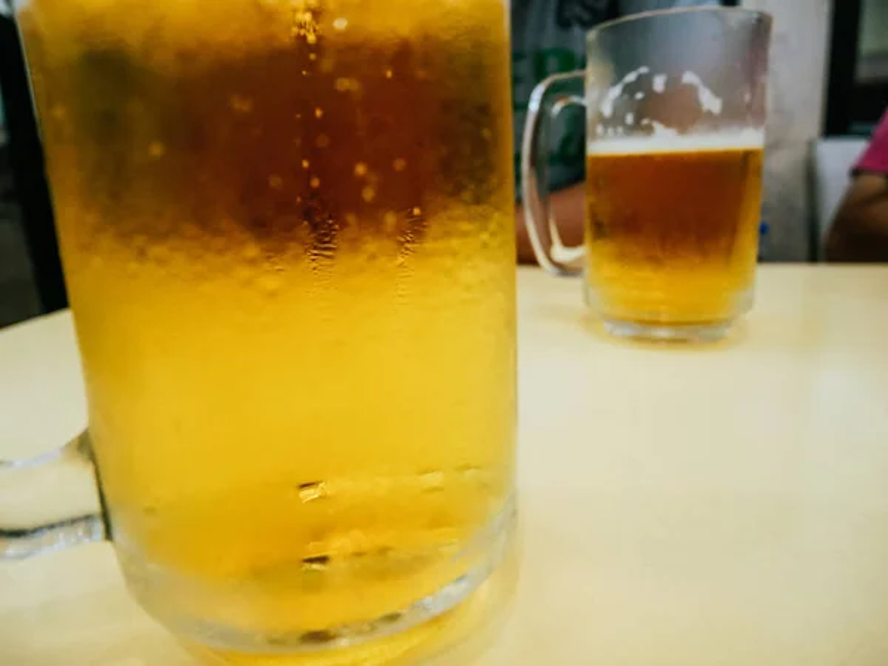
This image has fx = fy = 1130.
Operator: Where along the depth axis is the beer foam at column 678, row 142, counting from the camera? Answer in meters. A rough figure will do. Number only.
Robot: 0.46
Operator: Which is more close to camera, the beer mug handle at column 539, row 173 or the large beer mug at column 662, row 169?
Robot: large beer mug
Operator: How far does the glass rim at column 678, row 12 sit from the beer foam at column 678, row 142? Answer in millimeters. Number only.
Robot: 53
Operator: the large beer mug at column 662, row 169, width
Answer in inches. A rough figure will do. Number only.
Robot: 4
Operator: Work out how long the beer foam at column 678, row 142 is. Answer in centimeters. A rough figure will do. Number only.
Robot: 7
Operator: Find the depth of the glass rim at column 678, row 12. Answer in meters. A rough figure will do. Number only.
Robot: 0.46
